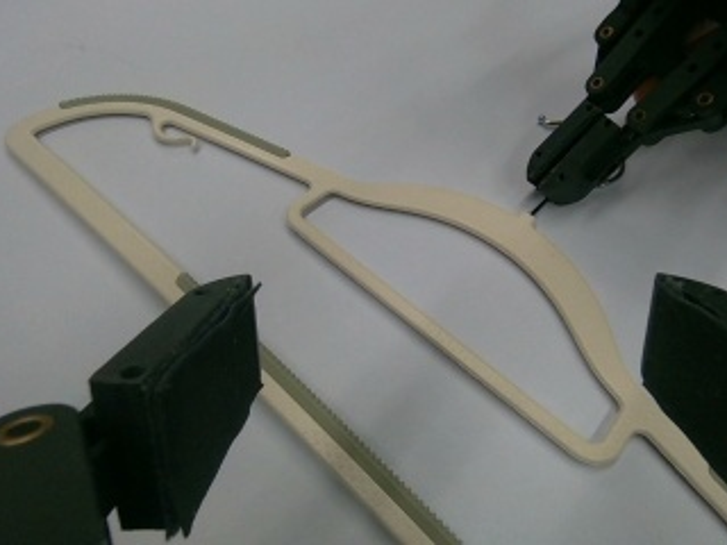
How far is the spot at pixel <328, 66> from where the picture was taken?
about 27.9 cm
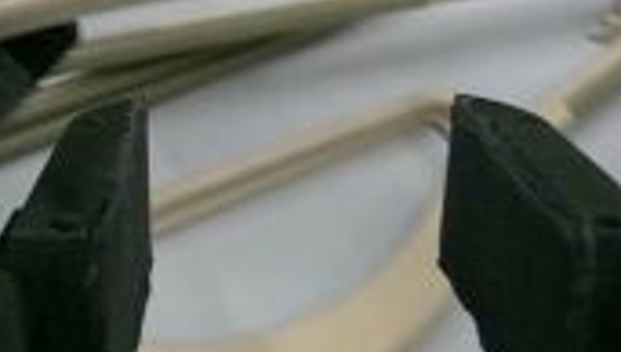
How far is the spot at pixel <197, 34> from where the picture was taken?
about 26.0 cm
